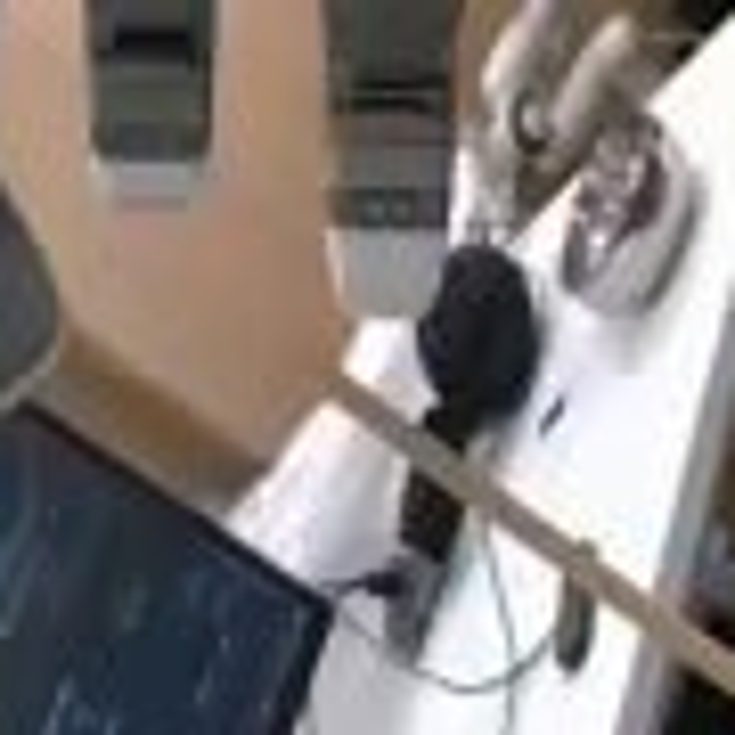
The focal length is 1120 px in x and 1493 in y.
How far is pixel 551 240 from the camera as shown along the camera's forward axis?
3.412ft

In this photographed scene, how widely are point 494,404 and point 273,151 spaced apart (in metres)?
1.844

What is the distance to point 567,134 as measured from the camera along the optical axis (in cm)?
267.8

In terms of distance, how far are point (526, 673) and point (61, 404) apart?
2107 mm

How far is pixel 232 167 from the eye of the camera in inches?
104.61

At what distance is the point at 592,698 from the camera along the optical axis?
622 millimetres

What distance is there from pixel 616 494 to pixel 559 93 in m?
2.176

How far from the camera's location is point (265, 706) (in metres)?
0.890

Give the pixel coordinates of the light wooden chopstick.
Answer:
[624,600]

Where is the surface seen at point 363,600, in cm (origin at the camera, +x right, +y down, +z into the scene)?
(-0.5, 16.9, 111.4)

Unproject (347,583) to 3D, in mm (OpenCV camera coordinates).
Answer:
(-19, 141, 997)

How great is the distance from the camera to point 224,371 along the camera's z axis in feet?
8.361

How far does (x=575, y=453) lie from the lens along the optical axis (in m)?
0.783

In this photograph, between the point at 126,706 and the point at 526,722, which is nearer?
the point at 526,722

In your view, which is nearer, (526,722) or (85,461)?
(526,722)

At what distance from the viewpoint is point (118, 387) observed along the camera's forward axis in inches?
105.02

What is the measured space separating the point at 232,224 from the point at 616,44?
3.160 ft
